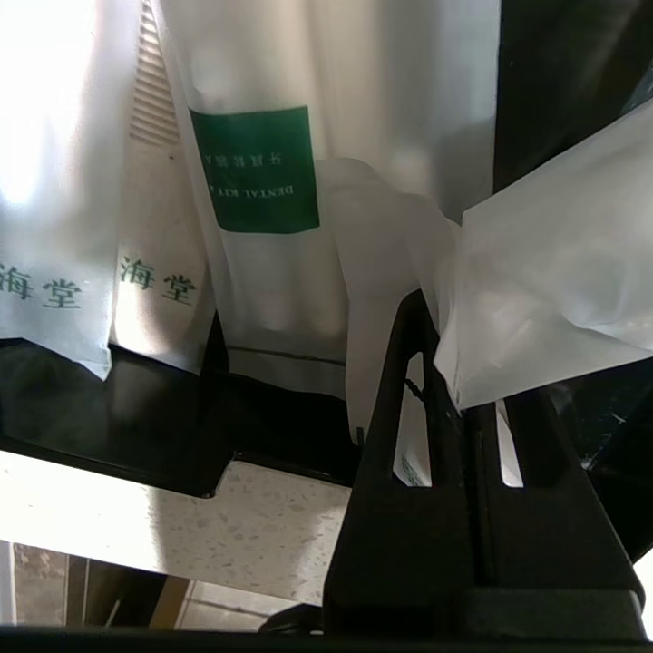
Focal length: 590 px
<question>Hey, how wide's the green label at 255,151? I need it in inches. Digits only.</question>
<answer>1</answer>
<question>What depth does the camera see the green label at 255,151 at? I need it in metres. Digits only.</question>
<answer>0.13</answer>
